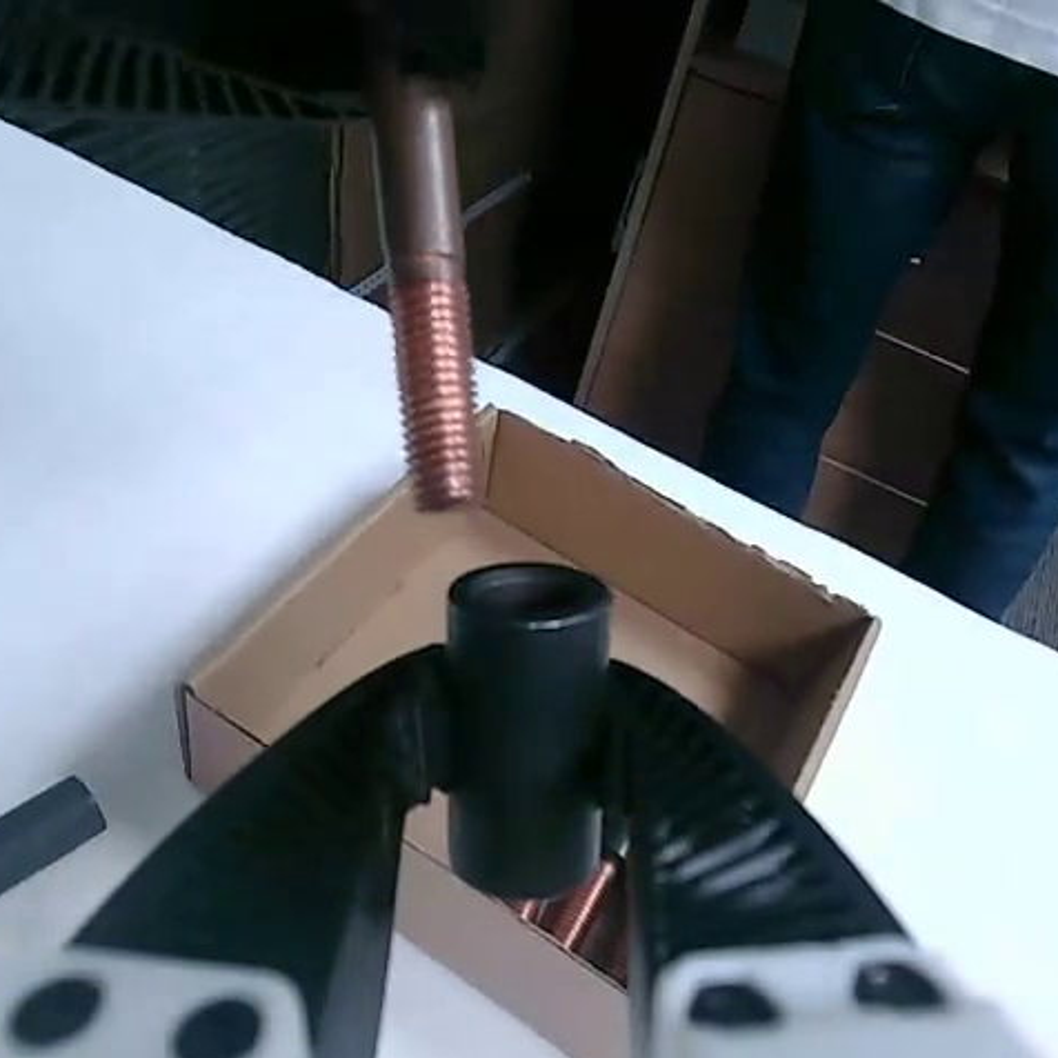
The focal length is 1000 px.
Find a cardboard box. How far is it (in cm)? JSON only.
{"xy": [727, 583], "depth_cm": 35.2}
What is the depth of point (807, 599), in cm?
33.7
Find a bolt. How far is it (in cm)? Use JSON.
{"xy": [432, 334], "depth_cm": 11.7}
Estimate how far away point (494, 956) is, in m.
0.25
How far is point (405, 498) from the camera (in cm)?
33.1
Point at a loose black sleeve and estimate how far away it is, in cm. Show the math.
Pixel: (23, 841)
Endpoints: (10, 809), (44, 869)
Size in pixels = √((44 − 10)² + (869 − 809)²) = 69 px
Actual size ≈ 1.8 cm
Depth = focal length × actual size ÷ size in pixels = 1000 × 1.8 ÷ 69 = 26.1 cm
